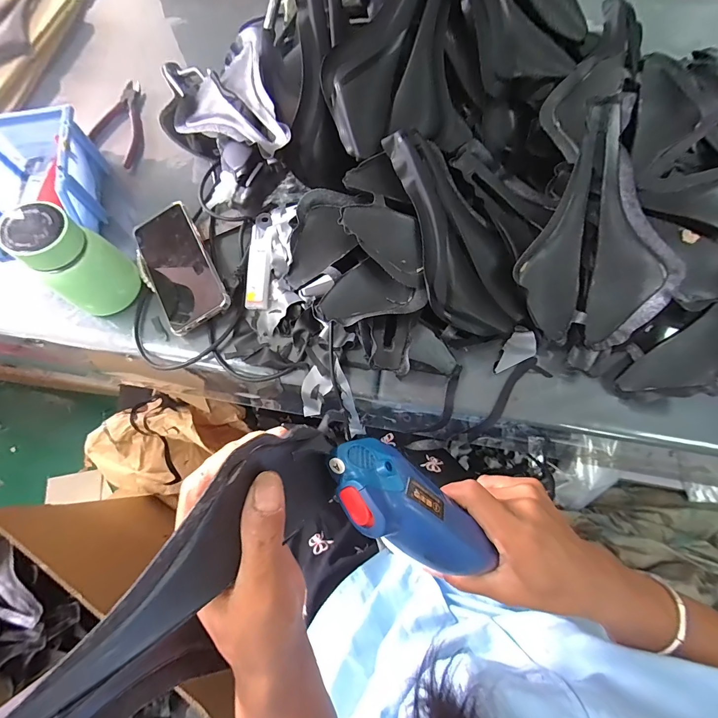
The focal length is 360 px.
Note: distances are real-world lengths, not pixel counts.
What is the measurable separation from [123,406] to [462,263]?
1157 millimetres

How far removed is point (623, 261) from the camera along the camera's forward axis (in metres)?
0.366

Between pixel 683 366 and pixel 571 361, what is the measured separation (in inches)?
5.26

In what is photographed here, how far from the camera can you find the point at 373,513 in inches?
7.68

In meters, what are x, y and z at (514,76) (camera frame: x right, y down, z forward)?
(0.171, -0.311, 0.397)

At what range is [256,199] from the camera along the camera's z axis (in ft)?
1.486

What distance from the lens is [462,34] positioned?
0.402 m

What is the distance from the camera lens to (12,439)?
1.260 meters

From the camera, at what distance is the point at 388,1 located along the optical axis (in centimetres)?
36.7

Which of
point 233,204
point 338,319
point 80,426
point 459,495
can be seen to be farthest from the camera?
point 80,426

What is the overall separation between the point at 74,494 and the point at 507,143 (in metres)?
1.504

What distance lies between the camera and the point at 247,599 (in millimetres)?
169

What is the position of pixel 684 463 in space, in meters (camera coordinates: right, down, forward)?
(0.396, 0.127, 0.439)

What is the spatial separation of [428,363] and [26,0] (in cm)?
89.4

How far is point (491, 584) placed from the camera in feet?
0.784

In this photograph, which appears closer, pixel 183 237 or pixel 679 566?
pixel 183 237

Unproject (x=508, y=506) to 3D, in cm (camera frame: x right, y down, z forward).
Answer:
(9.9, 9.8, 24.0)

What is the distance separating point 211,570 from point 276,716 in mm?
107

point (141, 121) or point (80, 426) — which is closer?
point (141, 121)

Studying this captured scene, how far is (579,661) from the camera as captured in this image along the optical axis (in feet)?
0.965

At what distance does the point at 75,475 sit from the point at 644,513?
1.757 m

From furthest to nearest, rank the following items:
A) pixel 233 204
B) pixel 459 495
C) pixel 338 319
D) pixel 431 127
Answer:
1. pixel 233 204
2. pixel 431 127
3. pixel 338 319
4. pixel 459 495
